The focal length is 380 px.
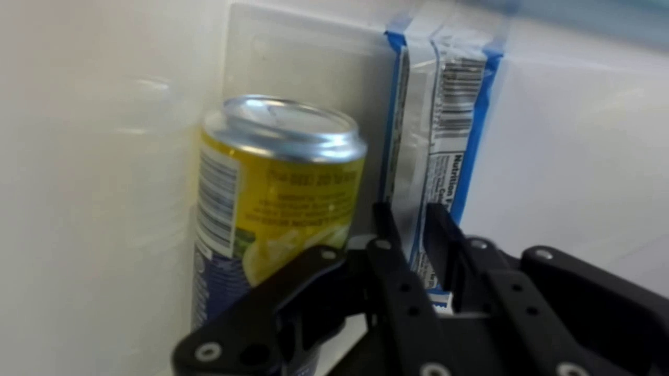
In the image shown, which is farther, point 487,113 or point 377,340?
point 487,113

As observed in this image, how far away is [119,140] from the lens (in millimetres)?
161

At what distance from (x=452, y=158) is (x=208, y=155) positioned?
10.4cm

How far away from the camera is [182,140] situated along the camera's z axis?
0.542 ft

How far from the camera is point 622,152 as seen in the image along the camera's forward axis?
0.683 feet

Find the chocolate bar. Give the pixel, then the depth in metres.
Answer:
(458,112), 0.164 metres

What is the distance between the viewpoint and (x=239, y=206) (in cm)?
12.7

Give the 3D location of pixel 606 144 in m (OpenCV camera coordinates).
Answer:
(0.143, -0.024, 0.205)

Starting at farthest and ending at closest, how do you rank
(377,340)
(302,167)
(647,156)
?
(647,156)
(302,167)
(377,340)

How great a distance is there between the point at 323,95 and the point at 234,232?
0.073 m

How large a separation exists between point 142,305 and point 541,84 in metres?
0.226

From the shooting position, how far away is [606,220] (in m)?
0.226

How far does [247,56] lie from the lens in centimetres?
15.6

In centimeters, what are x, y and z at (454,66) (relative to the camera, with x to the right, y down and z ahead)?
(4.8, -5.0, 15.6)

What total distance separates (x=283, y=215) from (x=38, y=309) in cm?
14.9

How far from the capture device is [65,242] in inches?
6.88

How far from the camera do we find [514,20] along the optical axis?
170 mm

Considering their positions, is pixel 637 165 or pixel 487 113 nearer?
pixel 487 113
